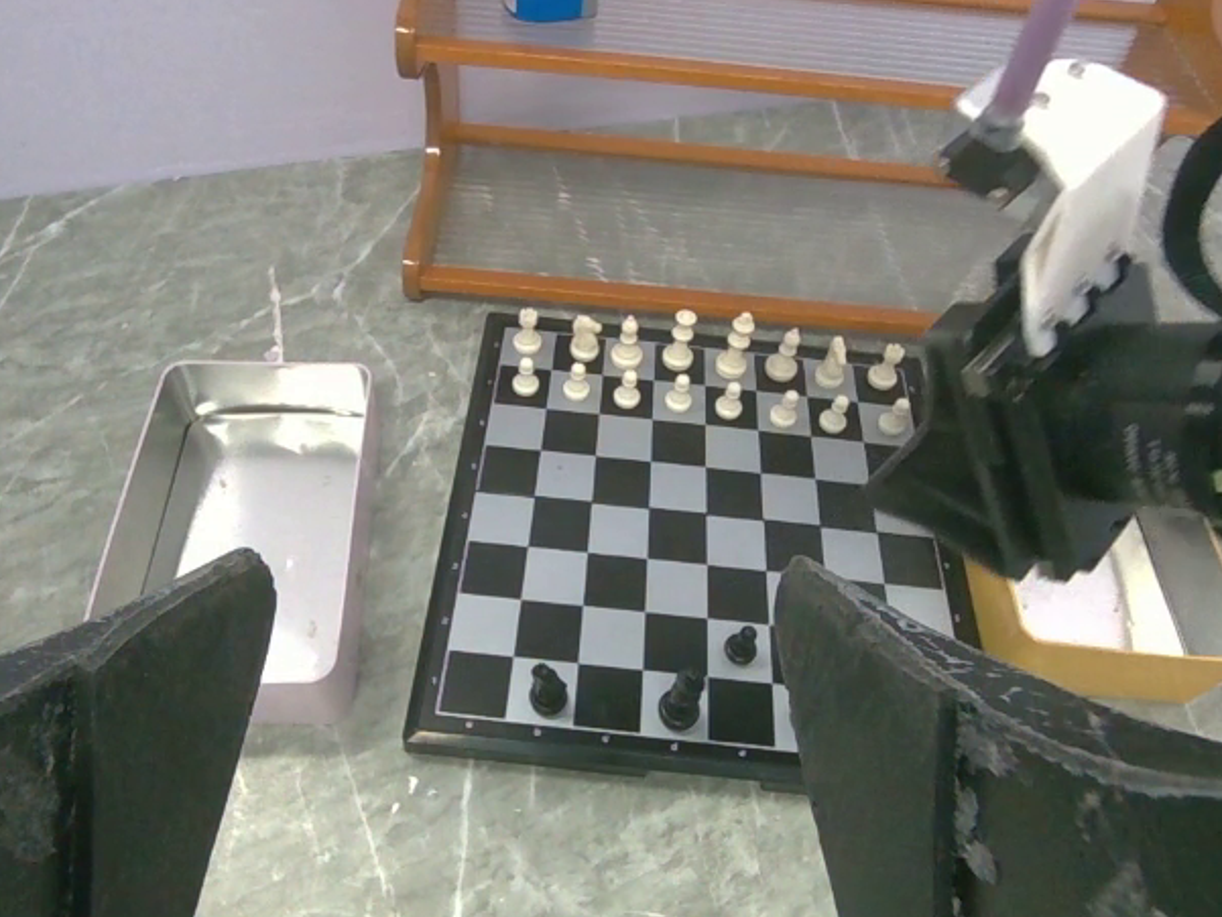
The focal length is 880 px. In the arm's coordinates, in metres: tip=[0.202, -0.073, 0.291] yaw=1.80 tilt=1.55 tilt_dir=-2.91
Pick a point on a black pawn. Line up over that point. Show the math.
Black pawn: pixel (682, 702)
Where the gripper would land: (497, 915)
Offset right in the picture ≈ 0.080 m
Offset up in the picture ≈ 0.086 m
Picture right, in the arm's axes = (cos(yaw), sin(yaw)) = (cos(1.80), sin(1.80)) = (-0.227, 0.974)
Picture up, in the arm's axes = (-sin(yaw), cos(yaw)) = (-0.974, -0.227)
Move = offset right · picture right + offset up · picture up = 0.080 · (-0.227, 0.974) + 0.086 · (-0.974, -0.227) = (-0.102, 0.058) m
Target = tip + move = (0.202, -0.073) + (-0.102, 0.058) = (0.100, -0.015) m
Length of the move = √((-0.102)² + 0.058²) = 0.117 m
Lined up to begin with (within 0.02 m)? 0.117 ≥ 0.02, so no
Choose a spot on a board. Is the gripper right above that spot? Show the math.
Board: pixel (633, 519)
Where the gripper would land: (497, 915)
Offset right in the picture ≈ 0.063 m
Offset up in the picture ≈ 0.195 m
Picture right, in the arm's axes = (cos(yaw), sin(yaw)) = (cos(1.80), sin(1.80)) = (-0.227, 0.974)
Picture up, in the arm's axes = (-sin(yaw), cos(yaw)) = (-0.974, -0.227)
Move = offset right · picture right + offset up · picture up = 0.063 · (-0.227, 0.974) + 0.195 · (-0.974, -0.227) = (-0.204, 0.017) m
Target = tip + move = (0.202, -0.073) + (-0.204, 0.017) = (-0.002, -0.056) m
Length of the move = √((-0.204)² + 0.017²) = 0.205 m
Lined up (within 0.02 m)? 0.205 ≥ 0.02, so no
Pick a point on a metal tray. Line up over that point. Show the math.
Metal tray: pixel (251, 474)
Where the gripper would land: (497, 915)
Offset right in the picture ≈ -0.153 m
Offset up in the picture ≈ 0.227 m
Picture right, in the arm's axes = (cos(yaw), sin(yaw)) = (cos(1.80), sin(1.80)) = (-0.227, 0.974)
Picture up, in the arm's axes = (-sin(yaw), cos(yaw)) = (-0.974, -0.227)
Move = offset right · picture right + offset up · picture up = -0.153 · (-0.227, 0.974) + 0.227 · (-0.974, -0.227) = (-0.186, -0.201) m
Target = tip + move = (0.202, -0.073) + (-0.186, -0.201) = (0.016, -0.274) m
Length of the move = √((-0.186)² + (-0.201)²) = 0.274 m
Lined up to begin with (within 0.02 m)? 0.274 ≥ 0.02, so no
